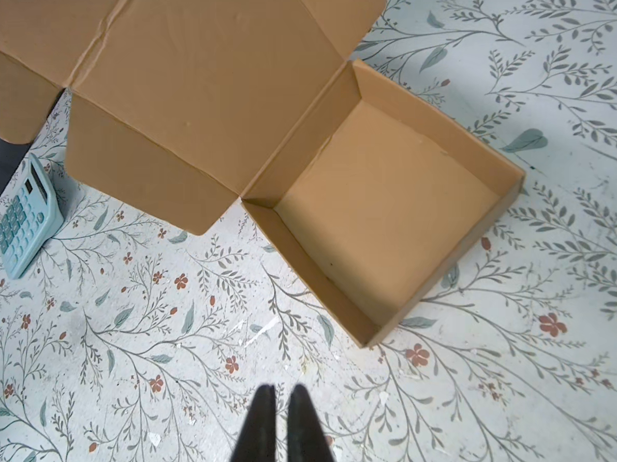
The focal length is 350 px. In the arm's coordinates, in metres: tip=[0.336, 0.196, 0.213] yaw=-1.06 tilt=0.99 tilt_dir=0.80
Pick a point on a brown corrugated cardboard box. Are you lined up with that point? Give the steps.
Brown corrugated cardboard box: at (224, 104)
Going straight down, the gripper lands at: (286, 405)
Offset right in the image ~ -0.076 m
Offset up in the image ~ 0.179 m
Image right, in the arm's axes = (cos(yaw), sin(yaw)) = (cos(-1.06), sin(-1.06)) = (0.489, -0.872)
Image up, in the arm's axes = (-sin(yaw), cos(yaw)) = (0.872, 0.489)
Move = offset right * image right + offset up * image up = -0.076 * (0.489, -0.872) + 0.179 * (0.872, 0.489) = (0.119, 0.154) m
New position = tip + move = (0.336, 0.196) + (0.119, 0.154) = (0.455, 0.350) m
Length of the move = sqrt(0.119**2 + 0.154**2) = 0.195 m
Lined up (within 0.02 m)? 0.195 >= 0.02, so no
